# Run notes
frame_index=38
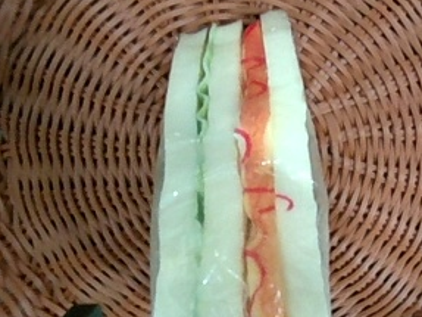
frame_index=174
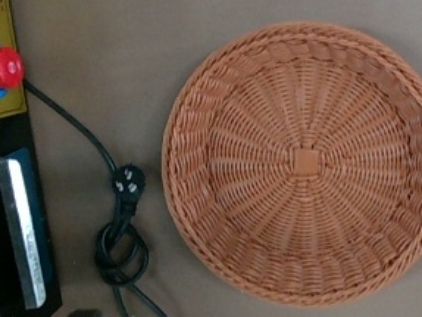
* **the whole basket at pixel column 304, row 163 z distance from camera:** 60.4 centimetres
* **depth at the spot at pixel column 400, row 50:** 57.1 centimetres
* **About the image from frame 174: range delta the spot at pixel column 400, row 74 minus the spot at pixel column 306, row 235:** -10.5 centimetres
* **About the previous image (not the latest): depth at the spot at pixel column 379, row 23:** 23.5 centimetres
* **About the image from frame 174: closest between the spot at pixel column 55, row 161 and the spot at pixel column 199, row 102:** The spot at pixel column 199, row 102
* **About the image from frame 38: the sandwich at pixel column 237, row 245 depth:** 17.2 centimetres
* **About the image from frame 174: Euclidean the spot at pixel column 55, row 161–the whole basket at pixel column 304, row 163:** 28.3 centimetres
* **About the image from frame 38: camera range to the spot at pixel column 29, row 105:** 26.7 centimetres
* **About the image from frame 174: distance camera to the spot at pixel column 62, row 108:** 66.7 centimetres
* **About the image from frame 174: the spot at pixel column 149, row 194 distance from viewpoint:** 66.9 centimetres
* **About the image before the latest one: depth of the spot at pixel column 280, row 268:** 16.7 centimetres
